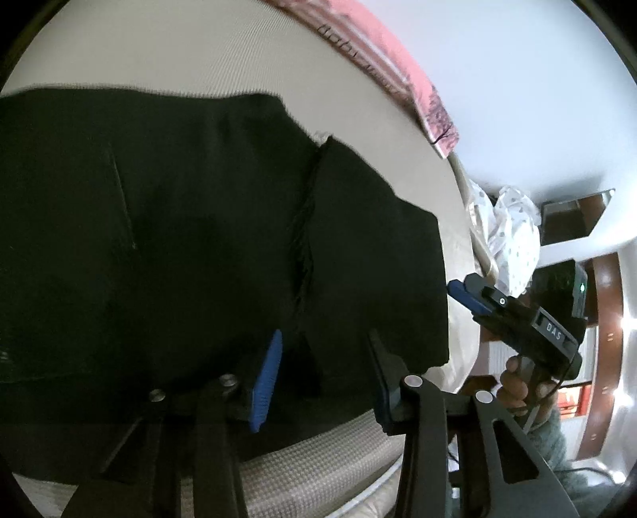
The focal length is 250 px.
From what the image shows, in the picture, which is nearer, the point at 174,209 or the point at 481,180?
the point at 174,209

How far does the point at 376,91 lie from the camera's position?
34.7 cm

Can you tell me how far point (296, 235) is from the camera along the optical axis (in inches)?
6.09

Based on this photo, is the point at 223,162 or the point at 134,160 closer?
the point at 134,160

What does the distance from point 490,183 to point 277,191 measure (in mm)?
1227

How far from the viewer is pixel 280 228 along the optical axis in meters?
0.15

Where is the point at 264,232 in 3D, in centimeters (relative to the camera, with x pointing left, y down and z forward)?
(3.2, -2.1, 14.0)

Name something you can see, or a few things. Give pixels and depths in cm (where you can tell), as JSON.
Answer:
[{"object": "white dotted cloth", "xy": [509, 231], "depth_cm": 88.8}, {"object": "pink blanket", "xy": [398, 67], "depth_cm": 31.2}, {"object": "beige mattress", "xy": [179, 52]}]

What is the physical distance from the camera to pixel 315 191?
0.17 m

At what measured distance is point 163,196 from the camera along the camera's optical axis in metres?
0.10

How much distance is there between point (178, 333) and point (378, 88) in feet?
1.57

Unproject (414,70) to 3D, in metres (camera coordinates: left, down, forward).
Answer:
(-0.184, -0.381, 0.331)

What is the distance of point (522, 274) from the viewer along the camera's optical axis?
1.00 meters

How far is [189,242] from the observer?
110 millimetres

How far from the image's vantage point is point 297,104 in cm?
20.2

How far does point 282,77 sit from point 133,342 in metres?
0.26

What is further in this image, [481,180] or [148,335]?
[481,180]

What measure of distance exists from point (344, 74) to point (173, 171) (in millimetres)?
317
